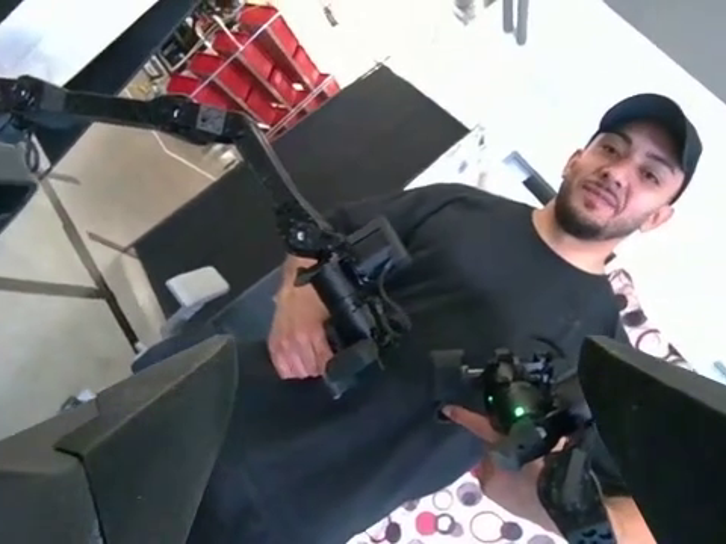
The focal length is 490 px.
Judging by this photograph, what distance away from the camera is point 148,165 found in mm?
3670

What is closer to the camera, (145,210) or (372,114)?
(372,114)

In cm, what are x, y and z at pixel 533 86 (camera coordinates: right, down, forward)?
(112.4, -122.3, 321.9)

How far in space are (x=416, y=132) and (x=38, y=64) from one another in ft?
6.197

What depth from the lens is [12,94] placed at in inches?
29.30

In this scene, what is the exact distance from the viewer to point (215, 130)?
2.228 ft

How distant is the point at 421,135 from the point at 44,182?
1.870 m

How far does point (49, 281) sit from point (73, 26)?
130.1 centimetres

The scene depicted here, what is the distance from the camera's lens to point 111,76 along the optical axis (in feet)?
7.762

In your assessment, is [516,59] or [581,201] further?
[516,59]

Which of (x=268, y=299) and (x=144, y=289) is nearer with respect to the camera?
(x=268, y=299)

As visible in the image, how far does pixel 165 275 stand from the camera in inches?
94.85

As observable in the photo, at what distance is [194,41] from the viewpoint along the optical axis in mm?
4692

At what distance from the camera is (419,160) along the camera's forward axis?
2096 mm

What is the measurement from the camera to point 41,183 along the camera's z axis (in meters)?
2.420

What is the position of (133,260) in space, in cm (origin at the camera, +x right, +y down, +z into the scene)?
(-120.5, -5.9, 258.6)

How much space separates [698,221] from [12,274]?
11.251ft

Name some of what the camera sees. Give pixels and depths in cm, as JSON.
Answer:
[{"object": "person", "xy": [625, 151], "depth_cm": 76.4}]
